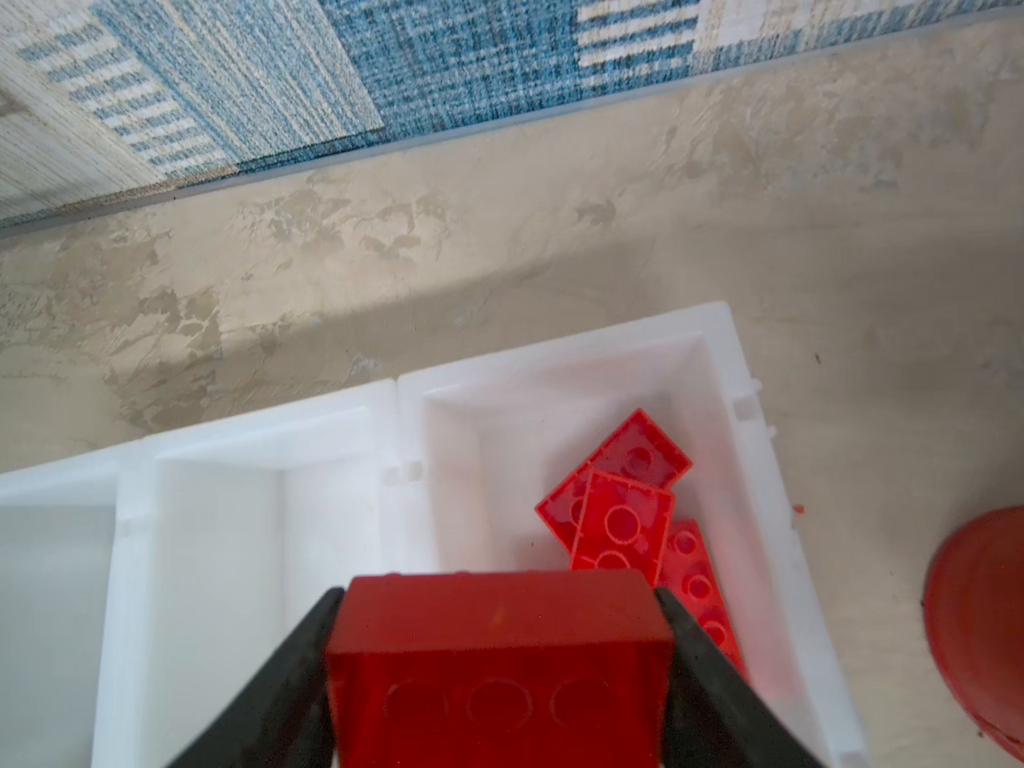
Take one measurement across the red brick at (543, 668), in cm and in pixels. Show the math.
True span: about 6.1 cm
Edge pixels: (326, 668), (671, 668)
Span in the image = 671 - 326 = 345 px
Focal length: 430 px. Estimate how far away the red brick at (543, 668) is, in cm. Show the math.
Distance from the camera = focal length * true span / span in the image = 430 * 6.1 / 345 = 7.6 cm
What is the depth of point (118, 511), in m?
0.18
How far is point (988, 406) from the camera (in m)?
0.18
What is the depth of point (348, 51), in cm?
26.8
